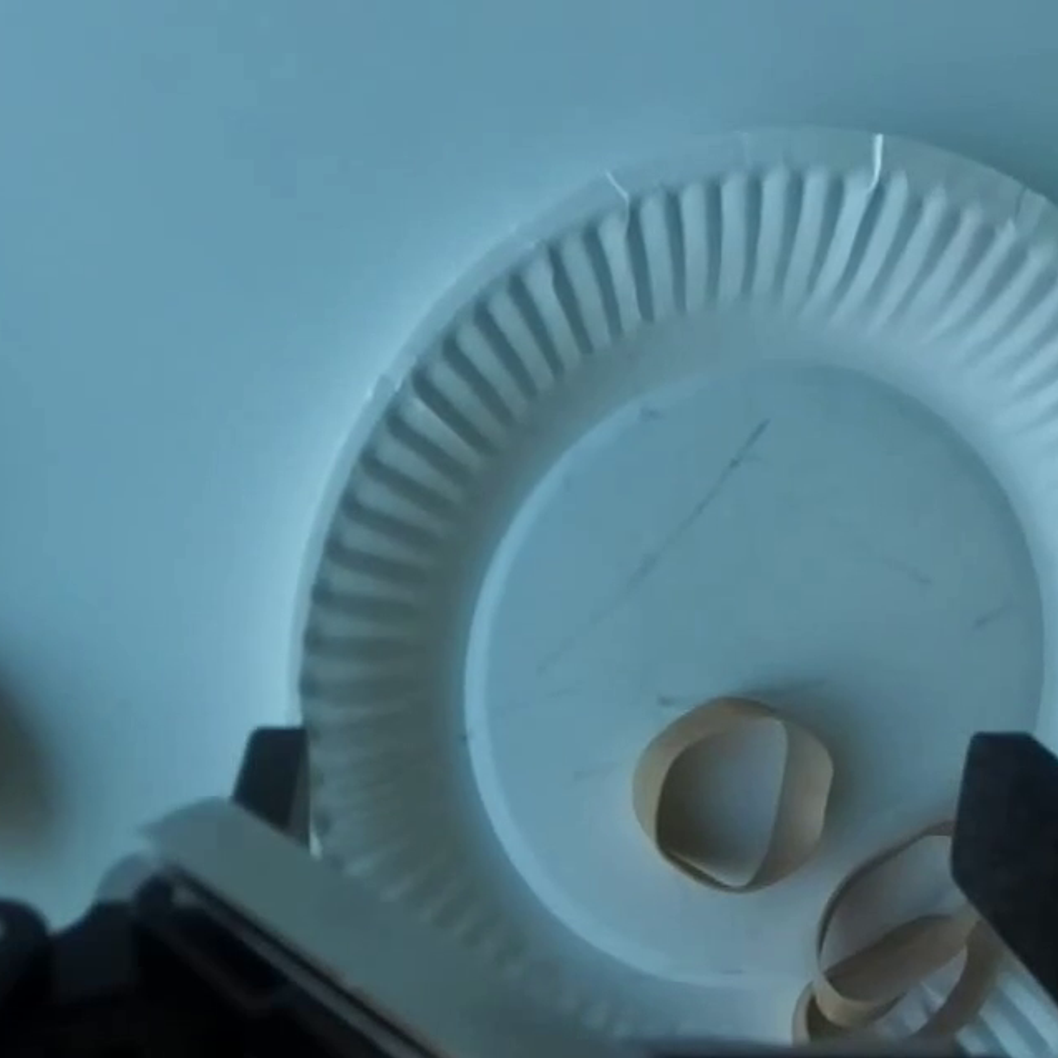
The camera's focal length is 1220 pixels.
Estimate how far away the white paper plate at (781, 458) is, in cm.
27.6
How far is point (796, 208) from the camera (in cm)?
26.1
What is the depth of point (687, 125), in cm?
25.5
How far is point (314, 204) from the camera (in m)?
0.239
